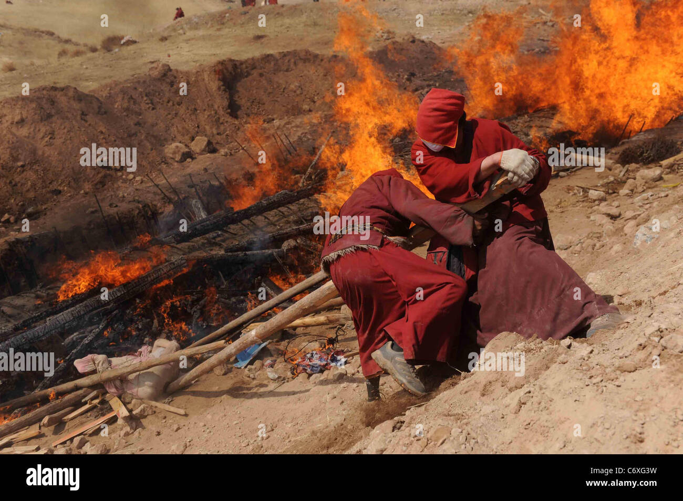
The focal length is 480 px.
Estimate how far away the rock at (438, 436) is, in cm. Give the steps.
Edges: (431, 443), (447, 426)
Physical size ≈ 12.7 cm
Apparent size = sqrt((447 - 431)^2 + (443 - 426)^2) = 23 px
Depth = focal length * physical size / apparent size = 480 * 12.7 / 23 = 265.0 cm
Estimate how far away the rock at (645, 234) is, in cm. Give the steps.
Edges: (633, 241), (660, 226)
Physical size ≈ 33.1 cm
Apparent size = sqrt((660 - 633)^2 + (241 - 226)^2) = 31 px
Depth = focal length * physical size / apparent size = 480 * 33.1 / 31 = 512.5 cm
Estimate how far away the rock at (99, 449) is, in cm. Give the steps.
Edges: (86, 451), (109, 450)
Physical size ≈ 21.4 cm
Apparent size = sqrt((109 - 86)^2 + (451 - 450)^2) = 23 px
Depth = focal length * physical size / apparent size = 480 * 21.4 / 23 = 446.6 cm
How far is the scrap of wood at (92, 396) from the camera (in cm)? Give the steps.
Edges: (83, 402), (102, 389)
Physical size ≈ 25.8 cm
Apparent size = sqrt((102 - 83)^2 + (402 - 389)^2) = 23 px
Depth = focal length * physical size / apparent size = 480 * 25.8 / 23 = 538.4 cm
